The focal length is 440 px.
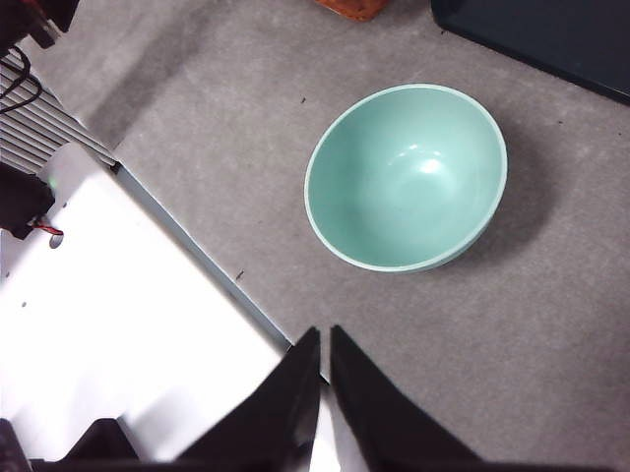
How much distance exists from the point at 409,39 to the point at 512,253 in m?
0.193

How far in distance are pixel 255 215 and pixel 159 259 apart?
0.320 feet

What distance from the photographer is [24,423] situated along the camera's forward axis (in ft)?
1.277

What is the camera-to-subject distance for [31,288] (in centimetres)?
44.2

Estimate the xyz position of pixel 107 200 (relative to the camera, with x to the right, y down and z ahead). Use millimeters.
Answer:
(-212, -34, 439)

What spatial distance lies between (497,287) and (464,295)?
2.0cm

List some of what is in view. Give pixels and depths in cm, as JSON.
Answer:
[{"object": "table", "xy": [551, 325], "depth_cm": 25.3}, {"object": "teal bowl", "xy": [406, 177], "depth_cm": 31.2}]

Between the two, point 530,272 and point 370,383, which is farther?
point 530,272

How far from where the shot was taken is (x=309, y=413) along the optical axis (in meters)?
0.096

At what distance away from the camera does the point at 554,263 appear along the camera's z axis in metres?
0.263

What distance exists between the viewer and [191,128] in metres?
0.425

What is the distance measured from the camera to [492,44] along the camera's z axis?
1.054ft

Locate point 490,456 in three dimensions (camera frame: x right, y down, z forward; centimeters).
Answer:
(9.2, 12.2, 24.4)

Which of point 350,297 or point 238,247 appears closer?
point 350,297

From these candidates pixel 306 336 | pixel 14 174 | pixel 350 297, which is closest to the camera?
pixel 306 336

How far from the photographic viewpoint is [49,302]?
42.5cm

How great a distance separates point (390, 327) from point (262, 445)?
0.228m

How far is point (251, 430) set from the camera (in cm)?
7.4
